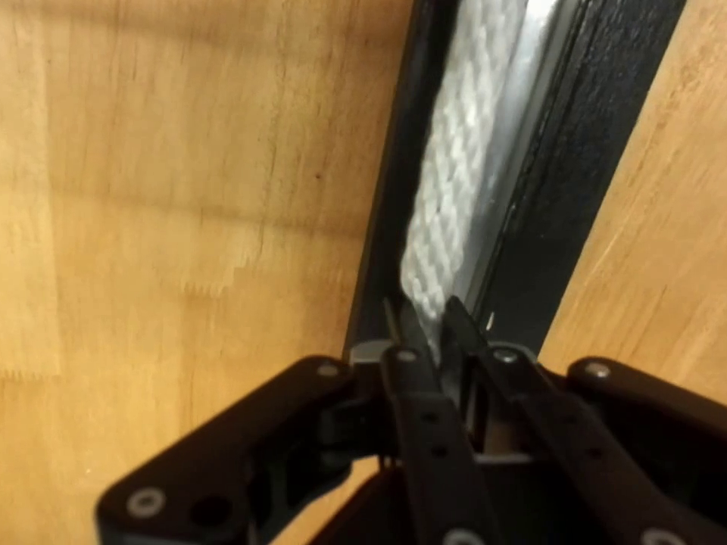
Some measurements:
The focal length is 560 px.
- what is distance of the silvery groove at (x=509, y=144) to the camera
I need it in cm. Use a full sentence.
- The camera is separated from the silvery groove at (x=509, y=144) by 16.1 centimetres.
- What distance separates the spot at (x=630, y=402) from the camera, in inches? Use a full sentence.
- In camera coordinates, the spot at (x=630, y=402) has a depth of 4.5 inches.
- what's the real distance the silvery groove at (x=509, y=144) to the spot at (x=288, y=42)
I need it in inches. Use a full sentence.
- Measured point to point, the silvery groove at (x=509, y=144) and the spot at (x=288, y=42) are 3.5 inches apart.
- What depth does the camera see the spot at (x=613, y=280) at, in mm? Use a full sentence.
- The spot at (x=613, y=280) has a depth from the camera of 254 millimetres.
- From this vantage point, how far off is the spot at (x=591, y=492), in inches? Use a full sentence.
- Along the camera's viewing axis, the spot at (x=591, y=492) is 3.1 inches out.
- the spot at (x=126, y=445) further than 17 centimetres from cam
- Yes
